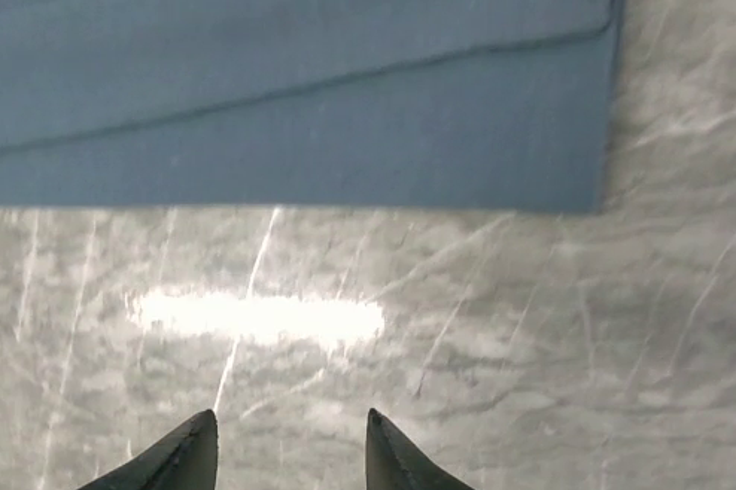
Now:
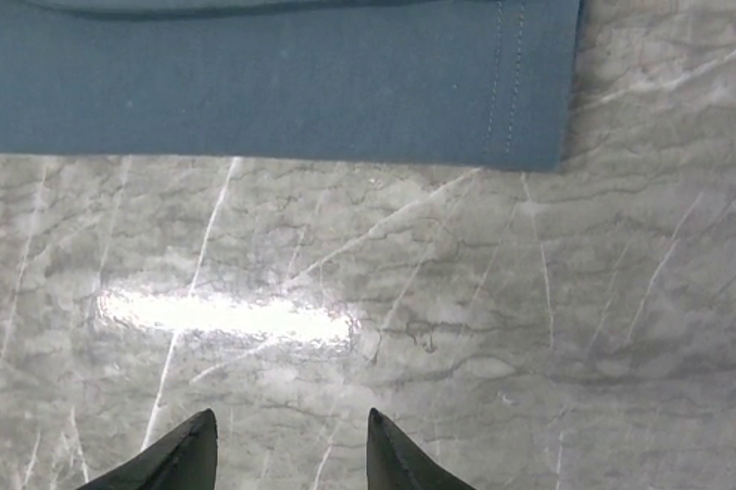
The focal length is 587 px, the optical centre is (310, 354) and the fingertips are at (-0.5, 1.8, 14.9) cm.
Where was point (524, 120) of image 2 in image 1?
[559, 167]
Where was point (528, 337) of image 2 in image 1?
[568, 370]
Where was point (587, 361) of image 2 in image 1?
[628, 392]
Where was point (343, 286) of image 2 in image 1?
[385, 325]
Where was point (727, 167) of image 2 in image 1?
out of view
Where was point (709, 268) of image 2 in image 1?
out of view
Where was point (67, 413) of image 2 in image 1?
[124, 446]
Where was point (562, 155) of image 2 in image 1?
[598, 197]
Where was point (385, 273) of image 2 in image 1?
[426, 312]
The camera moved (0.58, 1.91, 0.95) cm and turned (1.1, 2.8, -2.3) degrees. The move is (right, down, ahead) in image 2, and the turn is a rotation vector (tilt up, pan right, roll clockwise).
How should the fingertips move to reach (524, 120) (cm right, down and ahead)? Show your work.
Same point in image 1: (559, 167)
Lens distortion: small
Without the rotation = (559, 167) rotated by (-1.1, -2.8, 2.3) degrees = (531, 192)
Shift in y = 192 − 120 = 72 px
Pixels from centre = 192 − 354 = -162 px
Depth = (focal length × move down − pixels from centre × move ahead) ÷ shift = (587 × 1.91 − (-162) × 0.95) ÷ 72 = (1121.17 − (-153.9)) ÷ 72 = 1275.07 ÷ 72 = 17.7 cm
Right of the camera = (x − centre x) × depth ÷ focal length = (524 − 310) × 17.7 ÷ 587 = 6.5 cm
Down from the camera = (y − centre y) × depth ÷ focal length = (120 − 354) × 17.7 ÷ 587 = -7.1 cm
From the fingertips = (right, down, depth) − fingertips = (6.5, -7.1, 17.7) − (-0.5, 1.8, 14.9) = (7.0, -8.9, 2.8) cm
Between the fingers? no
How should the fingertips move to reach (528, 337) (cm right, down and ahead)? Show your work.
Same point in image 1: (568, 370)
Lens distortion: small
Without the rotation = (568, 370) rotated by (-1.1, -2.8, 2.3) degrees = (534, 390)
Shift in y = 390 − 337 = 53 px
Pixels from centre = 390 − 354 = 36 px
Depth = (focal length × move down − pixels from centre × move ahead) ÷ shift = (587 × 1.91 − 36 × 0.95) ÷ 53 = (1121.17 − 34.2) ÷ 53 = 1086.97 ÷ 53 = 20.5 cm
Right of the camera = (x − centre x) × depth ÷ focal length = (528 − 310) × 20.5 ÷ 587 = 7.6 cm
Down from the camera = (y − centre y) × depth ÷ focal length = (337 − 354) × 20.5 ÷ 587 = -0.6 cm
From the fingertips = (right, down, depth) − fingertips = (7.6, -0.6, 20.5) − (-0.5, 1.8, 14.9) = (8.1, -2.4, 5.6) cm
Between the fingers? no
